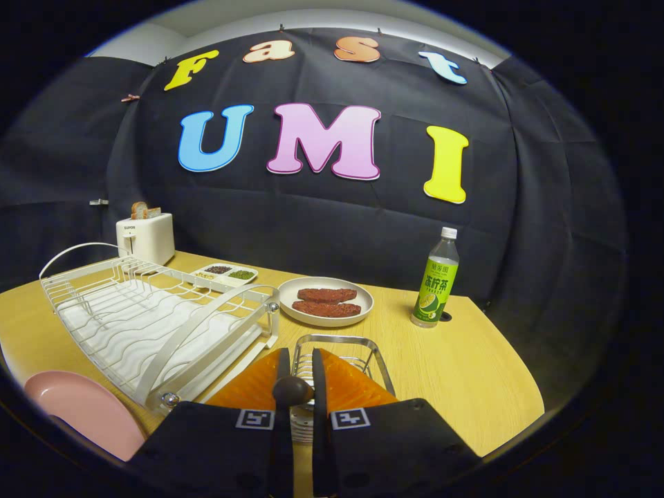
<question>i need the depth for the white toaster at x=144, y=236
Answer in inches. Leave out the unit.</question>
<answer>16.4</answer>
<question>Quick sanity check: the green bottle at x=436, y=279 more than 7 inches out from the camera? Reply YES or NO.</question>
<answer>YES</answer>
<question>Work out whether the dish rack at x=151, y=321 or the small divided tray at x=225, y=274 is the more distant one.</question>
<answer>small divided tray</answer>
<question>Distance, the white toaster at x=144, y=236 to the green bottle at x=436, y=279? Answer in inches. Leave out the unit.</question>
<answer>25.6</answer>
<question>Work out which of the surface at x=336, y=193 and the wooden table at x=463, y=360 is closer to the camera.</question>
<answer>wooden table at x=463, y=360</answer>
<question>Depth-wise, which is further back, the surface at x=458, y=133 or the round dish at x=325, y=301?</question>
<answer>surface at x=458, y=133</answer>
